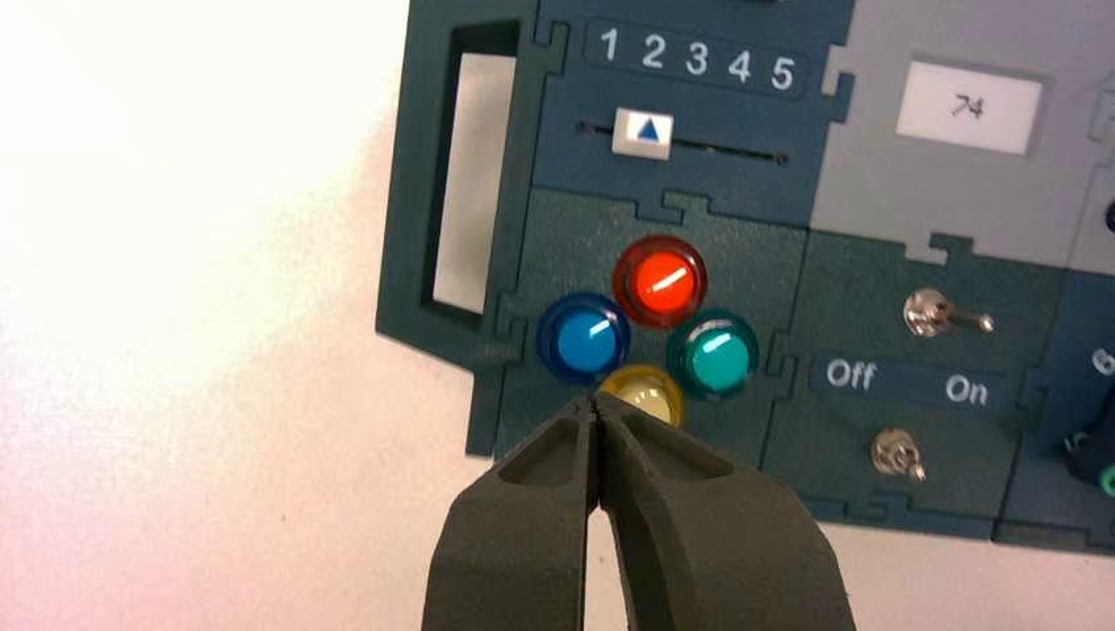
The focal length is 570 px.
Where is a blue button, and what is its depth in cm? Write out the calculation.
Pixel: (583, 339)
Edges: (545, 364), (620, 310)
Size in the image = √((620 − 545)² + (364 − 310)²) = 92 px
Actual size ≈ 3.2 cm
Depth = focal length × actual size / size in the image = 570 × 3.2 / 92 = 19.8 cm
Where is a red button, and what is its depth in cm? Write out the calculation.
Pixel: (659, 279)
Edges: (624, 309), (696, 251)
Size in the image = √((696 − 624)² + (309 − 251)²) = 92 px
Actual size ≈ 3.1 cm
Depth = focal length × actual size / size in the image = 570 × 3.1 / 92 = 19.2 cm
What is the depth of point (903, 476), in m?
0.217
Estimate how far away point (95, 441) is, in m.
0.290
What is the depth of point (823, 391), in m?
0.210
